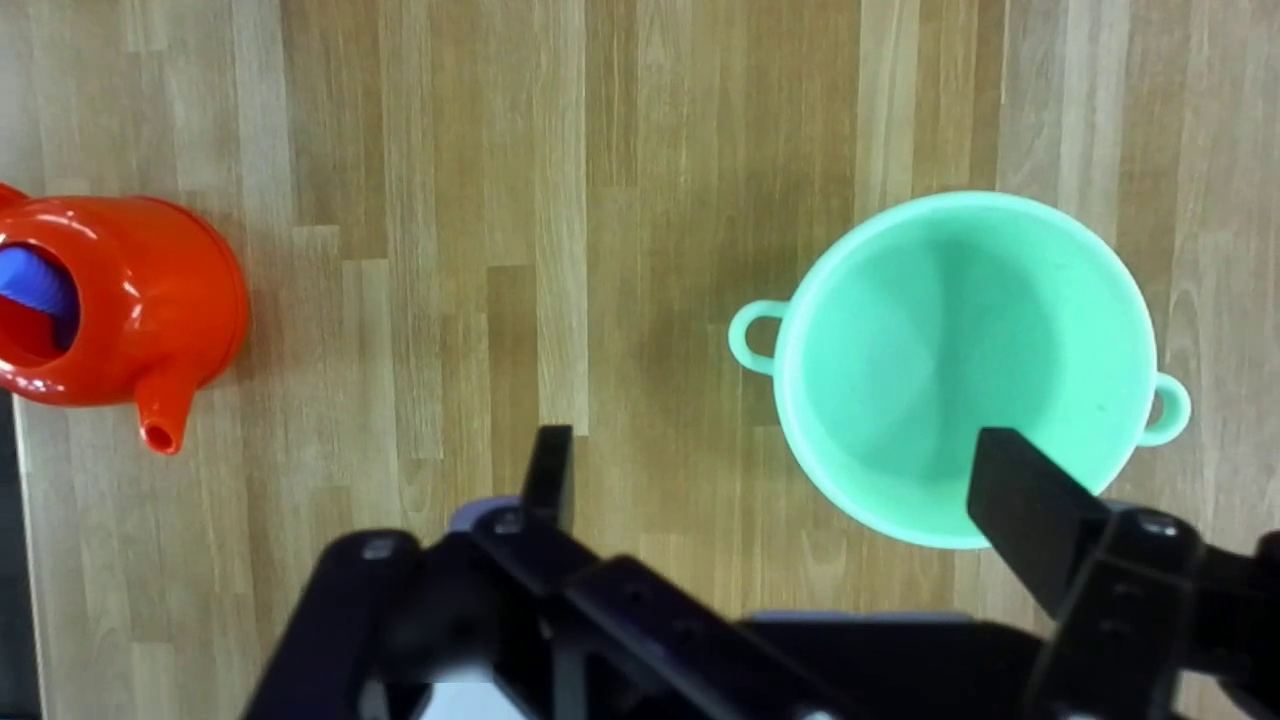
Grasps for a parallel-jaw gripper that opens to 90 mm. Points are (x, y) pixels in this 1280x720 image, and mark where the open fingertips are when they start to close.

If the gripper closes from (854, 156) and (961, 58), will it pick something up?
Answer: No

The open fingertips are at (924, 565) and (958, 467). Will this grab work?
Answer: Yes

